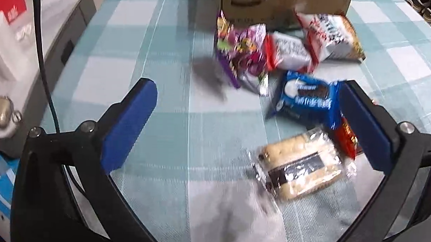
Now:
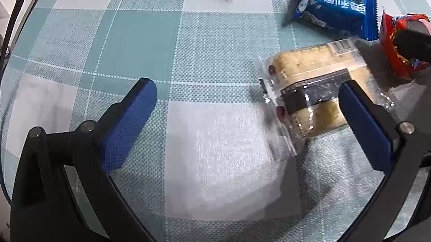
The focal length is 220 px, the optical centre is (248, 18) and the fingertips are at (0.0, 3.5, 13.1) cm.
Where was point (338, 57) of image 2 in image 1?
[310, 143]
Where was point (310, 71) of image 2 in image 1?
[289, 156]
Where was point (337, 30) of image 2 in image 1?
[309, 119]
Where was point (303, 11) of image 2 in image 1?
[281, 108]
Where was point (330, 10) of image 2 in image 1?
[301, 108]
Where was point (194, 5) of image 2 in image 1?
[198, 106]
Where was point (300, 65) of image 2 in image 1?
[281, 153]
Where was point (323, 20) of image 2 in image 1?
[297, 113]
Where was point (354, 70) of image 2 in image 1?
[321, 151]
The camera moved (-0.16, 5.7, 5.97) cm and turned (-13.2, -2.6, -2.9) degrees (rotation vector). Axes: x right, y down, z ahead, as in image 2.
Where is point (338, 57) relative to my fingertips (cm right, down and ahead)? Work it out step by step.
Same point in image 1: (310, 143)
Lens distortion: too large to triangulate
Depth by eye ≈ 15.4 cm
Right of the camera ≈ 6.8 cm
Down from the camera ≈ 2.9 cm
From the fingertips = (right, down, depth) − fingertips = (6.8, 2.9, 15.4) − (0.0, 3.5, 13.1) = (6.8, -0.6, 2.3) cm
Would the fingertips close on that exact spot? no
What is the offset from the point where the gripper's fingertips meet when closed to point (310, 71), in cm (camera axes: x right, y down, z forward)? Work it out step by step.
Same point in image 1: (289, 156)
Lens distortion: too large to triangulate
Depth by eye ≈ 14.5 cm
Right of the camera ≈ 4.3 cm
Down from the camera ≈ 3.6 cm
From the fingertips = (right, down, depth) − fingertips = (4.3, 3.6, 14.5) − (0.0, 3.5, 13.1) = (4.3, 0.1, 1.4) cm
Would the fingertips close on that exact spot? maybe
